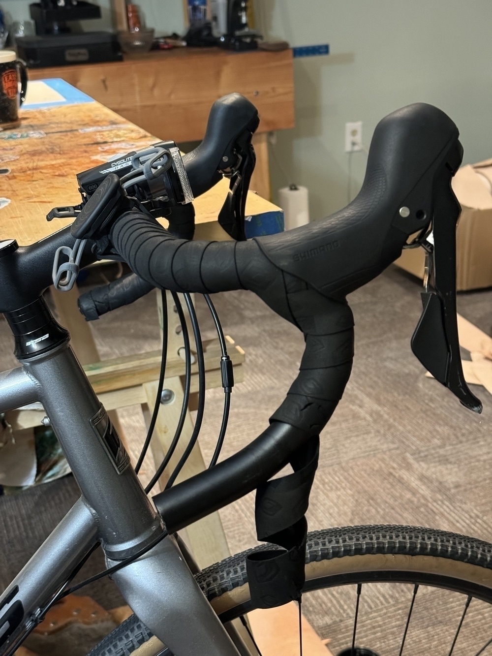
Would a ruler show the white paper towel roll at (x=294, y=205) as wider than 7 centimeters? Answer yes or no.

yes

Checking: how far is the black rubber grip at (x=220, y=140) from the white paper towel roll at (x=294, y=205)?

The distance is about 310 centimeters.

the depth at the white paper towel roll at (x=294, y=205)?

I'd say 421 centimeters.

